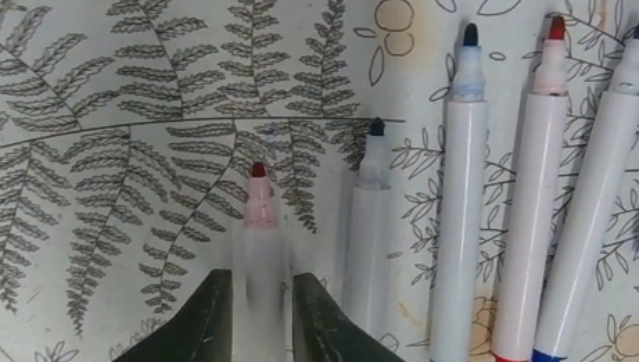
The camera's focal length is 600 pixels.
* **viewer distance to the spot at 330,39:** 14 cm
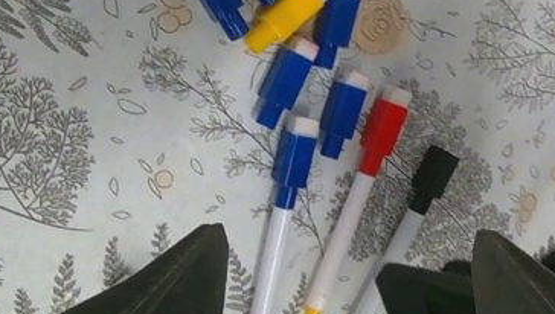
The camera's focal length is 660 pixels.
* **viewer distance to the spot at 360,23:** 29 cm
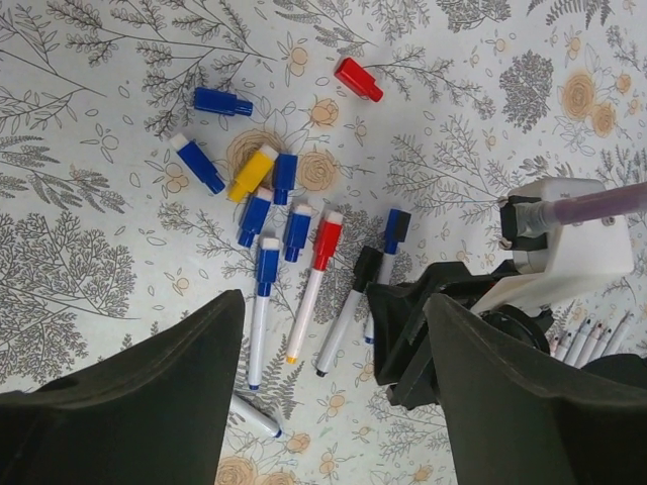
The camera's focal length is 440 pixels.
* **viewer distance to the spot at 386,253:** 33 cm
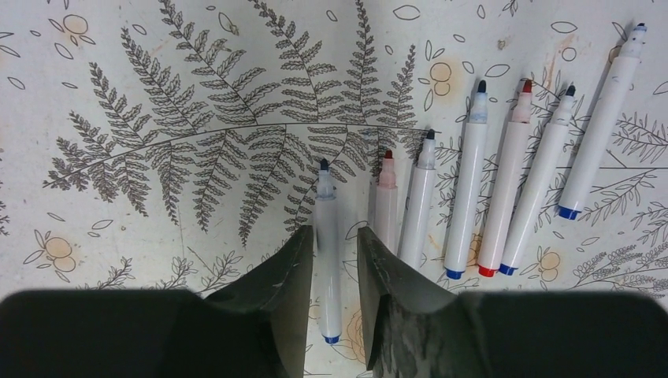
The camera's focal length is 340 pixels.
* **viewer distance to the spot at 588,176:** 15 cm
